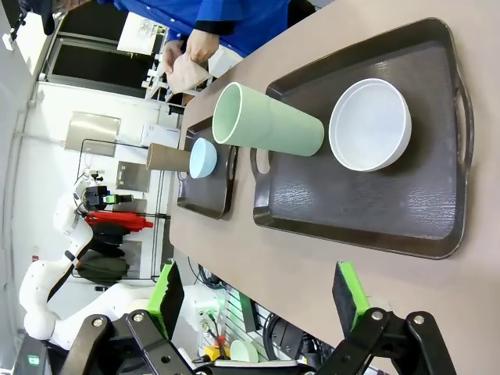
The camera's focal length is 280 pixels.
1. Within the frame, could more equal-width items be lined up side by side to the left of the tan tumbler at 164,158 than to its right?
No.
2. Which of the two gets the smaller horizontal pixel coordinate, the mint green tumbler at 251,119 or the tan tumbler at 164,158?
The tan tumbler.
